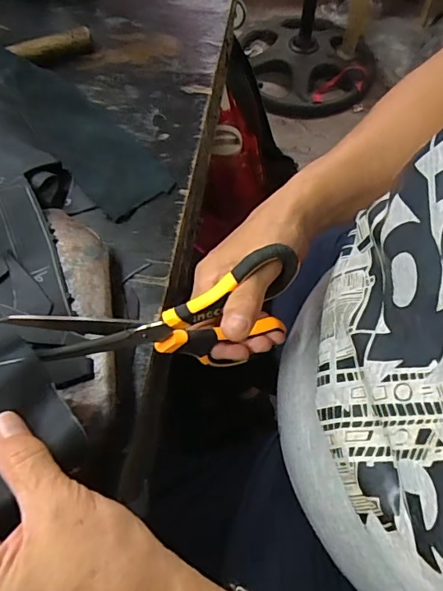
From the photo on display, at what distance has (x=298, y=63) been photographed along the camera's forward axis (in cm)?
146.8

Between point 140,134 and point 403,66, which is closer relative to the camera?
point 140,134

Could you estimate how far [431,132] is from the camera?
33.2 centimetres

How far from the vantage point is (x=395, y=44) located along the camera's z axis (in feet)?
4.756

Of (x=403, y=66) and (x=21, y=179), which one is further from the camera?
(x=403, y=66)

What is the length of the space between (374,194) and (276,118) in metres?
1.191

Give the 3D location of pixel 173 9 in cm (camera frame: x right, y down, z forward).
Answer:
(-5.5, -33.3, 52.7)

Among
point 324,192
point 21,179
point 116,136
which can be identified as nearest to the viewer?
point 324,192

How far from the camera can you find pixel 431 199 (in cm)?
22.1

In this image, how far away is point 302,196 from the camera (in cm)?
33.0

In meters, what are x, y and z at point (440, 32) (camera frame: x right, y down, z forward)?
(0.688, -0.833, 1.428)

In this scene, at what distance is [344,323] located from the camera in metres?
0.284

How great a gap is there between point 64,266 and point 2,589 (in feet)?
0.710

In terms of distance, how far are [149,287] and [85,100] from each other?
8.67 inches

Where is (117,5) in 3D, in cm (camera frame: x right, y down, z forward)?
(-12.2, -34.5, 53.9)

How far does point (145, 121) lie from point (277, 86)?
1.201m

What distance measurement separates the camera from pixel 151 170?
42.1 cm

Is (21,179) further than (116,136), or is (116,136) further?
(116,136)

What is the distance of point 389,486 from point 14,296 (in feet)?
0.886

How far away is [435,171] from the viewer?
22.5 centimetres

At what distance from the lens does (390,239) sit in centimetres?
25.2

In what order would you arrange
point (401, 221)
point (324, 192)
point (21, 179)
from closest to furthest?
point (401, 221)
point (324, 192)
point (21, 179)

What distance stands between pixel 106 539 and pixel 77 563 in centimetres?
1.4
